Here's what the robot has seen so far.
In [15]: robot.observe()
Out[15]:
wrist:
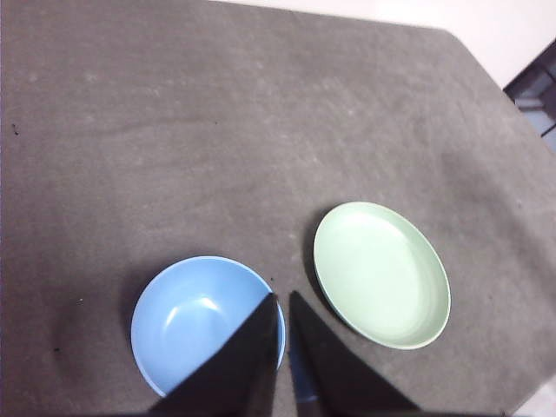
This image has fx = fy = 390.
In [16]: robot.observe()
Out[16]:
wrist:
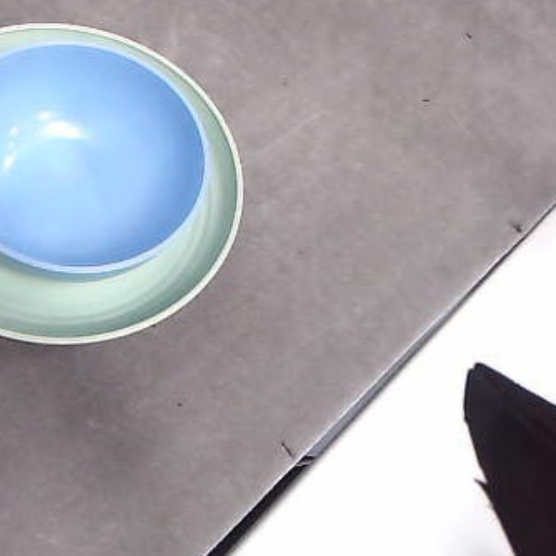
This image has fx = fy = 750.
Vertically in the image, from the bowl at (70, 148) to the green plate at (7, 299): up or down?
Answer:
down
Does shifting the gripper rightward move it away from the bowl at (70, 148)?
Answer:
yes
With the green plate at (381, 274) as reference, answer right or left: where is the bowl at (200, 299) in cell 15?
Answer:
left
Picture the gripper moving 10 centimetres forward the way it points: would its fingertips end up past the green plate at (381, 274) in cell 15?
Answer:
no
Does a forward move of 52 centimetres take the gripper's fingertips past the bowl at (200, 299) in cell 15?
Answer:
yes
